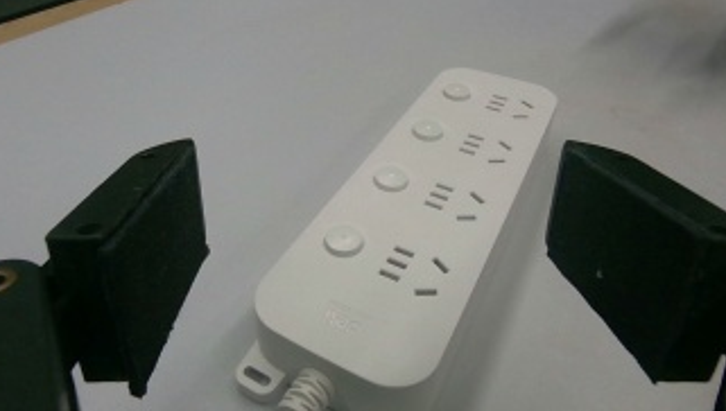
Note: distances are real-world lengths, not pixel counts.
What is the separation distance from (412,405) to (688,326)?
0.311ft

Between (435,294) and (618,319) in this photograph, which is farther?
(435,294)

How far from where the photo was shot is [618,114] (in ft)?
1.042

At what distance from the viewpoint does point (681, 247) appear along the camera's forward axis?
0.252 feet

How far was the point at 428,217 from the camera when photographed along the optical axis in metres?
0.199

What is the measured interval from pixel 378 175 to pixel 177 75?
21.5 centimetres

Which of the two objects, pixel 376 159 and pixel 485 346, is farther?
pixel 376 159

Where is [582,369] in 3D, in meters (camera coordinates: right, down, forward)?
(0.080, 0.060, 0.184)

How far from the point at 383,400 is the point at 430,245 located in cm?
6.1

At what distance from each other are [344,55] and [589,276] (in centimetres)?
31.6

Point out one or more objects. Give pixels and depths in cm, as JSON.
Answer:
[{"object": "power strip", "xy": [405, 251], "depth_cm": 18.5}]

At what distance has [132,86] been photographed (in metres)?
0.339

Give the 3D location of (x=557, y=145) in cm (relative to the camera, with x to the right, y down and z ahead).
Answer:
(11.3, -3.5, 29.0)

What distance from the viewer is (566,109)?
32.0 cm

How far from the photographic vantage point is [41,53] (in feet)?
1.258

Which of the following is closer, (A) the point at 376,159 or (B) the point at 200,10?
(A) the point at 376,159

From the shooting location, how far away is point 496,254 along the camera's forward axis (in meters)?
0.202

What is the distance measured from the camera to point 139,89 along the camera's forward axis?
1.107 ft
